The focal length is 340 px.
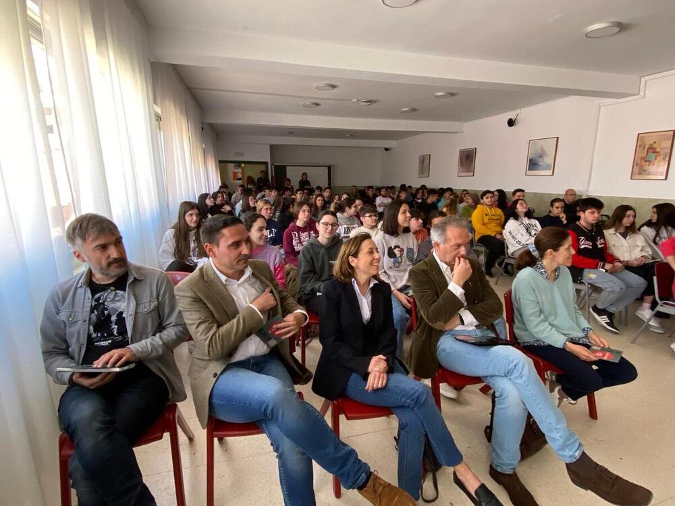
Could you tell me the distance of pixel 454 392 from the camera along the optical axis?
2.35 metres

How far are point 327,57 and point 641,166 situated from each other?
4.97 meters

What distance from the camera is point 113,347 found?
150 centimetres

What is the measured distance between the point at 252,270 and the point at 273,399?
664mm

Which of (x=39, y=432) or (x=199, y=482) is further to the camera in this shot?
(x=199, y=482)

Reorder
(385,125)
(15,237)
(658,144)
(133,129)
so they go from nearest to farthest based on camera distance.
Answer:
(15,237)
(133,129)
(658,144)
(385,125)

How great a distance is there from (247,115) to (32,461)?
304 inches

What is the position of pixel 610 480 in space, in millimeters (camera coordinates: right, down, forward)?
(1256, 1045, 1555)

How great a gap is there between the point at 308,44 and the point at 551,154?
5.33m

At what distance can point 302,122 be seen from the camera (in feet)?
27.1

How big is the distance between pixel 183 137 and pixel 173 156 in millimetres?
1015

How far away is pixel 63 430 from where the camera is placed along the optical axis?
1340 millimetres

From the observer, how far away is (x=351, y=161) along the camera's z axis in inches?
550

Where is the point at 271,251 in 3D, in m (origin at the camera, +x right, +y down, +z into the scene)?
(-0.54, -0.01, 2.73)

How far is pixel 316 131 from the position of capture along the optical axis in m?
10.5

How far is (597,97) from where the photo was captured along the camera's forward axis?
5.44 meters

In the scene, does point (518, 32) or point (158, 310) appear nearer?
point (158, 310)

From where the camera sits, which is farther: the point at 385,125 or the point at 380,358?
the point at 385,125

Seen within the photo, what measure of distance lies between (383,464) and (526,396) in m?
0.83

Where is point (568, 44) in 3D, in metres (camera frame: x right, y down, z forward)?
(2.57, -2.33, 3.77)

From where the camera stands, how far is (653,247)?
12.4 ft

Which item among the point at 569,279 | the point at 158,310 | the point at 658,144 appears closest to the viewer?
the point at 158,310

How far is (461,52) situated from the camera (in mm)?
4020
